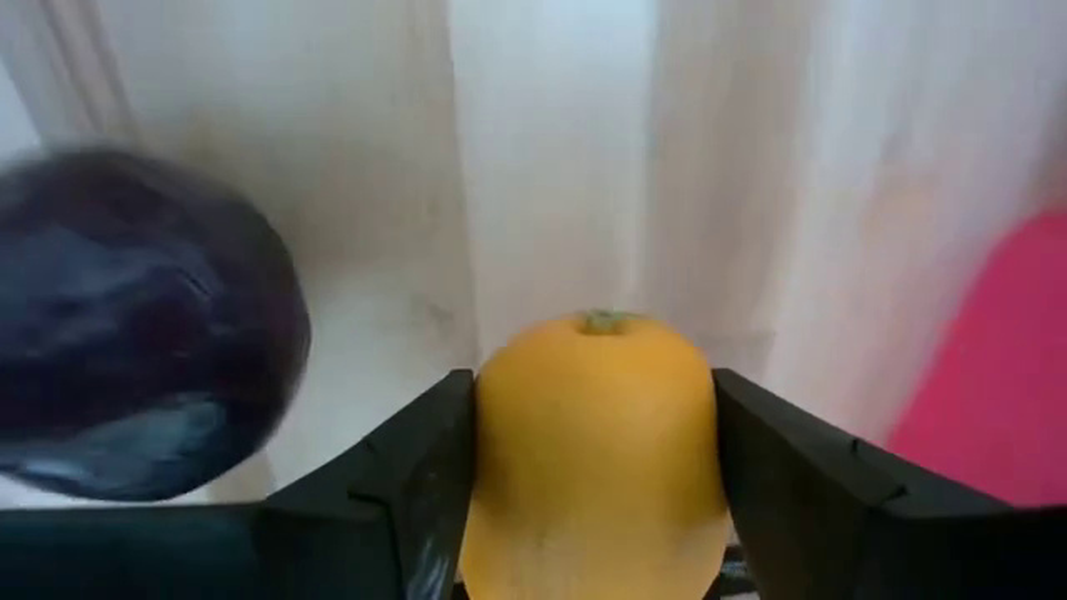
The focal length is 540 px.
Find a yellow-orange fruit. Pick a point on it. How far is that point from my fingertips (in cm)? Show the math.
Where the fingertips would meet: pixel (595, 395), depth: about 10.9 cm
Yellow-orange fruit: pixel (597, 519), depth: about 8.3 cm
Ahead = object depth - fingertip depth = 8.3 - 10.9 = -2.6 cm
Right of the fingertips: about -0.2 cm
Down from the fingertips: about 1.5 cm
Distance = sqrt(ahead^2 + right^2 + down^2) = sqrt((-2.6)^2 + (-0.2)^2 + 1.5^2) = 3.0 cm
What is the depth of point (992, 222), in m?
0.156
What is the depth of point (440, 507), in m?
0.079
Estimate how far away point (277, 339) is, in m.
0.107
